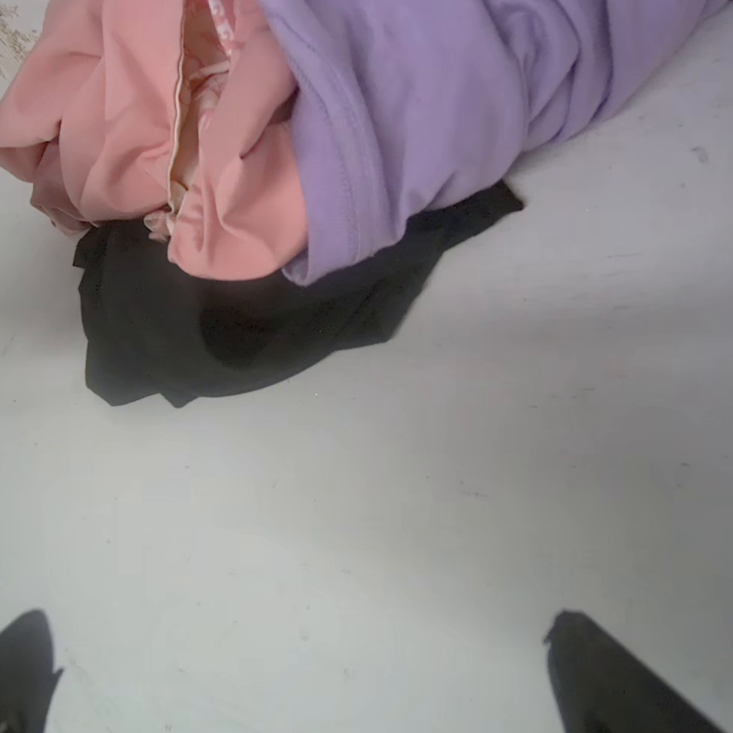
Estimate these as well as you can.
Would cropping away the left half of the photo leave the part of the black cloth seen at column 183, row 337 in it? no
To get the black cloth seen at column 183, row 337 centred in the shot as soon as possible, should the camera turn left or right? left
